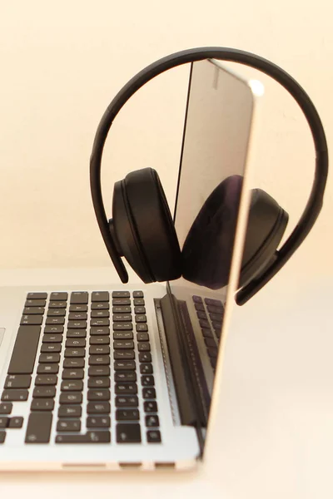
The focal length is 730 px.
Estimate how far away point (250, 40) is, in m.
0.67
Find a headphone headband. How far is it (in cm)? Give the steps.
Location: (230, 57)
Edges: (102, 117), (325, 182)
Apparent size = √((325 - 102)² + (182 - 117)²) = 232 px
Actual size ≈ 15.9 cm
Depth = focal length × actual size / apparent size = 730 × 15.9 / 232 = 50.0 cm
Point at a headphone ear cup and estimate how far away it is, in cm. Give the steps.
Location: (146, 227)
Edges: (131, 172), (161, 281)
Apparent size = √((161 - 131)² + (281 - 172)²) = 113 px
Actual size ≈ 8.5 cm
Depth = focal length × actual size / apparent size = 730 × 8.5 / 113 = 54.9 cm
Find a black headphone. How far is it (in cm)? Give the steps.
Location: (155, 217)
Edges: (107, 244), (325, 137)
Apparent size = √((325 - 107)² + (244 - 137)²) = 243 px
Actual size ≈ 17.8 cm
Depth = focal length × actual size / apparent size = 730 × 17.8 / 243 = 53.5 cm
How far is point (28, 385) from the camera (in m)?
0.53
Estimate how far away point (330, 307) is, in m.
0.70
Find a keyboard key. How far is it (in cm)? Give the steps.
Location: (85, 437)
Edges: (56, 439), (110, 437)
Apparent size = √((110 - 56)² + (439 - 437)²) = 54 px
Actual size ≈ 3.6 cm
Depth = focal length × actual size / apparent size = 730 × 3.6 / 54 = 48.7 cm
